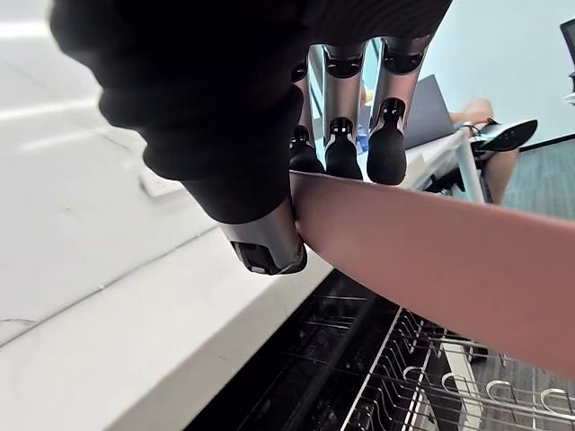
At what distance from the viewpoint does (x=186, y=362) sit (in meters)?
0.131

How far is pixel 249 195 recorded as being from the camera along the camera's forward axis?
5.7 centimetres

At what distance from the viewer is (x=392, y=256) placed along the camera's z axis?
2.37 inches

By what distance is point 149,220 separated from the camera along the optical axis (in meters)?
0.628

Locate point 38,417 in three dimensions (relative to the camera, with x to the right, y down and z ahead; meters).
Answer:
(-0.117, 0.092, 0.128)

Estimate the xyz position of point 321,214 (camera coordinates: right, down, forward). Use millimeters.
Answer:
(11, -3, 72)

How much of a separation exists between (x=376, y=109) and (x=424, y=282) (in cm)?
9.0

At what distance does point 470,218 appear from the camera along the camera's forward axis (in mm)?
50

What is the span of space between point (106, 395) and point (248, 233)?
120 mm

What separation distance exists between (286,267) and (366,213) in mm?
28

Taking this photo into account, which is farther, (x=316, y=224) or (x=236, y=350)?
(x=236, y=350)

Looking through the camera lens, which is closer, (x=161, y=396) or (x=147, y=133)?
(x=147, y=133)

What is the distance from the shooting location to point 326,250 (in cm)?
7.4

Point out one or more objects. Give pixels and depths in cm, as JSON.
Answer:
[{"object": "pink cup", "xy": [430, 261], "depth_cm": 5.5}]

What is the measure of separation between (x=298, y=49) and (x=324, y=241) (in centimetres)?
4.5

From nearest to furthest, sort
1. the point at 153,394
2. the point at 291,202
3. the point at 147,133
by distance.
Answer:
the point at 147,133 < the point at 291,202 < the point at 153,394

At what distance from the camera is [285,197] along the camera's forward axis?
6.5 centimetres

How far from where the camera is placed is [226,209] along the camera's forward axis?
0.060m
